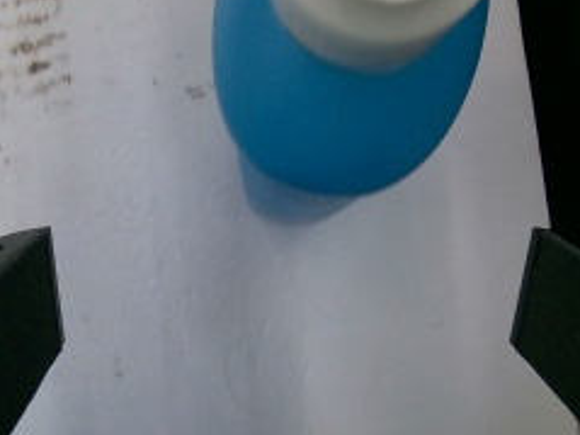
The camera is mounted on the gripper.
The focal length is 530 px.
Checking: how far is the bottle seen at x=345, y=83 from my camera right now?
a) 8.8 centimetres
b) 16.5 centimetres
a
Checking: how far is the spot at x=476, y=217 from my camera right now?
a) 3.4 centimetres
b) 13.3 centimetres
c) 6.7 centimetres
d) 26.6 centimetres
d
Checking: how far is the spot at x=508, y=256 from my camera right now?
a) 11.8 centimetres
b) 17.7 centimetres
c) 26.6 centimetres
c
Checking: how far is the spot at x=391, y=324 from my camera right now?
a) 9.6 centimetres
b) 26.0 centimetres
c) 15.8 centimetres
b
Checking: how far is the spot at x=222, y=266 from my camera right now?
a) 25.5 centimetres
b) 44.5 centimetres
a
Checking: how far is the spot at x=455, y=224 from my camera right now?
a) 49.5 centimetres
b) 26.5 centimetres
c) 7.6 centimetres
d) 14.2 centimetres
b
